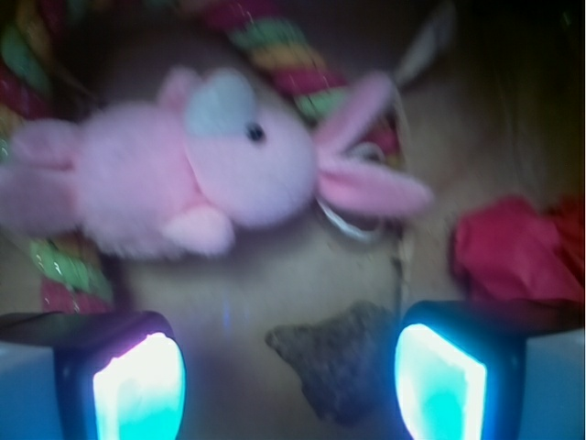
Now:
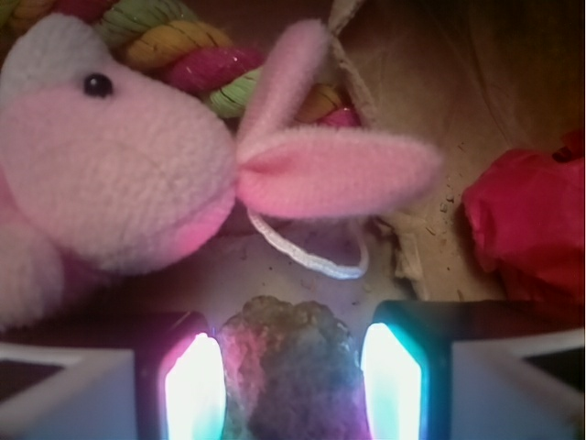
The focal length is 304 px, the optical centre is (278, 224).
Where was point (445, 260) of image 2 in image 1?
[434, 256]
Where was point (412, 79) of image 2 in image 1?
[455, 118]
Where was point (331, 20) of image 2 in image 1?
[396, 73]
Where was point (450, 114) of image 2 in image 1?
[476, 151]
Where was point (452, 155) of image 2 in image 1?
[467, 183]
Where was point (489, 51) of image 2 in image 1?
[529, 106]
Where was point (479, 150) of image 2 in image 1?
[490, 184]
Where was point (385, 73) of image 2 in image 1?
[434, 110]
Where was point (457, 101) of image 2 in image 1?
[486, 142]
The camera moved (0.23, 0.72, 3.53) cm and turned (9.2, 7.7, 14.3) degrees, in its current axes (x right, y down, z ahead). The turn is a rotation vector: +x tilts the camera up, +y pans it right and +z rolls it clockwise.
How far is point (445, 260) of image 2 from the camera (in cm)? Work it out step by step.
In image 1: (434, 256)
Lens distortion: small
With the camera's turn undone = (434, 256) rotated by (-9.2, -7.7, -14.3) degrees = (397, 269)
Shift in x = 397 − 445 = -48 px
Pixels from centre = 397 − 278 = 119 px
Depth = (focal length × move right − pixels from centre × move ahead) ÷ shift = (304 × 0.23 − 119 × 3.53) ÷ (-48) = (69.92 − 420.07) ÷ (-48) = -350.15 ÷ (-48) = 7.3 cm
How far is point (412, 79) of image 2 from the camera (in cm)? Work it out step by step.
In image 1: (455, 118)
Lens distortion: too large to triangulate
Depth ≈ 8.0 cm
